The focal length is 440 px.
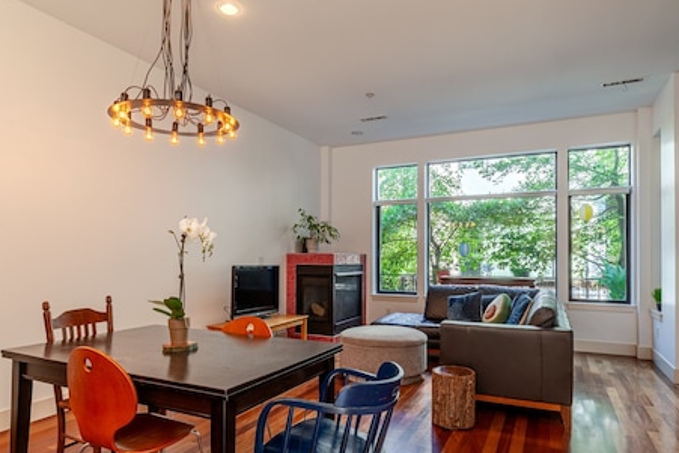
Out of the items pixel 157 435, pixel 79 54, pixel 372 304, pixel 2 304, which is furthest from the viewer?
pixel 372 304

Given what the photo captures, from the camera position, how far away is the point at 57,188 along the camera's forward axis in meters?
3.44

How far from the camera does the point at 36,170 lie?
331 centimetres

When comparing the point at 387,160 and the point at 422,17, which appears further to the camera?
the point at 387,160

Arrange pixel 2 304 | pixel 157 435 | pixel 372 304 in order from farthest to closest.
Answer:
pixel 372 304
pixel 2 304
pixel 157 435

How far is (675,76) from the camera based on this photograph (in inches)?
173

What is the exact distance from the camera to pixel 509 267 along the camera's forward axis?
6.17 m

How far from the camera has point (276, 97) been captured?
200 inches

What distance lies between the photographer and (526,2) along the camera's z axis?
3.18 m

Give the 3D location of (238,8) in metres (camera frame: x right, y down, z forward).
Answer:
(-0.73, -1.57, 3.26)

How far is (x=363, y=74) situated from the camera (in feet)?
14.5

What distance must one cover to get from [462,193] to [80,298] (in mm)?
5062

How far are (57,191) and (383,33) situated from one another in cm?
285

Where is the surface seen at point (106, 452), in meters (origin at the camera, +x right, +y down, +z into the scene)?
(-1.52, 1.48, 2.81)

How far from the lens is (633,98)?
16.8ft

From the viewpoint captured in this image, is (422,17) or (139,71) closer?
(422,17)

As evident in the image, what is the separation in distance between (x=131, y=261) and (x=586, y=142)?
18.3 feet

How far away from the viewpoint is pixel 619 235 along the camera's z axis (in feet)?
18.7

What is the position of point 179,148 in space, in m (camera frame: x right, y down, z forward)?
(-1.64, -0.80, 4.57)

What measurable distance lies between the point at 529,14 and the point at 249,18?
209 cm

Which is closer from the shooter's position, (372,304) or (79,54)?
(79,54)

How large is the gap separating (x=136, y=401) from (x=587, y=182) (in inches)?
235

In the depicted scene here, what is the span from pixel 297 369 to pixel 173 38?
3018 millimetres
